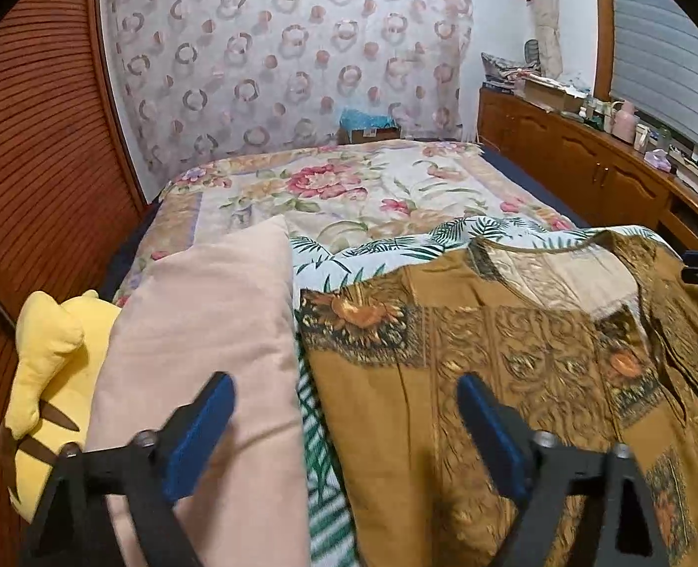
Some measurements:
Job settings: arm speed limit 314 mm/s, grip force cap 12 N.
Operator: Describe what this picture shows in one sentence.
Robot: A bedroom with a floral-covered bed, a brown patterned garment and a pink pillow in the foreground, a yellow plush item on the left, and two dark gripper jaws at the bottom edge.
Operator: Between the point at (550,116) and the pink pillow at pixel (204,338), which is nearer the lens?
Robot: The pink pillow at pixel (204,338).
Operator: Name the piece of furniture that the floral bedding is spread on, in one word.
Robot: Bed
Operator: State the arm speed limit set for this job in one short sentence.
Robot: The arm speed limit is 314 mm/s.
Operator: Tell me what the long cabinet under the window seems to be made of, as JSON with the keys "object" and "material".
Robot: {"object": "cabinet", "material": "wood"}
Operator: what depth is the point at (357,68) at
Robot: About 1545 mm.
